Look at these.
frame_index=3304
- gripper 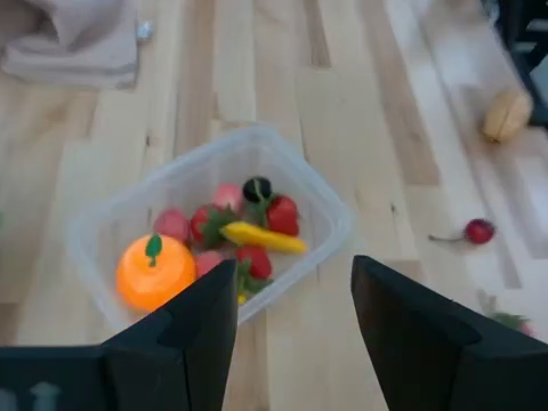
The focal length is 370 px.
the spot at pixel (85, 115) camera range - 34 cm
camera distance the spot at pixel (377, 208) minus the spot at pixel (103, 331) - 8 cm
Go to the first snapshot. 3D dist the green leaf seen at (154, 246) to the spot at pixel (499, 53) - 49 cm
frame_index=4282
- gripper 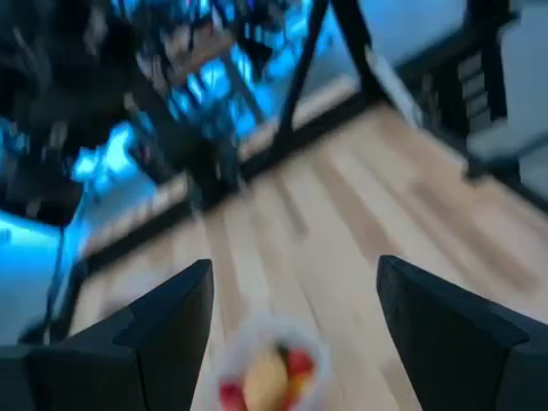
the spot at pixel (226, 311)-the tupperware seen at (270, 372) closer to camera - the tupperware seen at (270, 372)
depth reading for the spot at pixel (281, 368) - 37 cm
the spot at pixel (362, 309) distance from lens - 43 cm
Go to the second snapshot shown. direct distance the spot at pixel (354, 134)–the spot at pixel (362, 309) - 36 cm
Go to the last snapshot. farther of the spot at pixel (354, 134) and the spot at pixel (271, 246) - the spot at pixel (354, 134)
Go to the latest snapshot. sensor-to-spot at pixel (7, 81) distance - 27 cm
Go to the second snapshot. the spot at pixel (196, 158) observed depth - 69 cm
